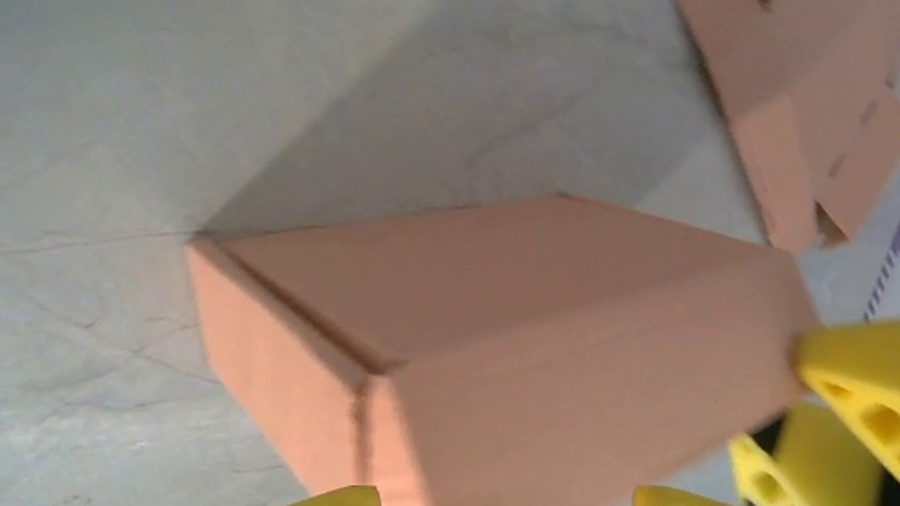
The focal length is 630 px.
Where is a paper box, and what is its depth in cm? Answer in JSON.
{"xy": [513, 364], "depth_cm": 12.0}
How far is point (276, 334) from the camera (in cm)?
13.1
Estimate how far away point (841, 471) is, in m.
0.199
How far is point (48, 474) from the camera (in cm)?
17.2
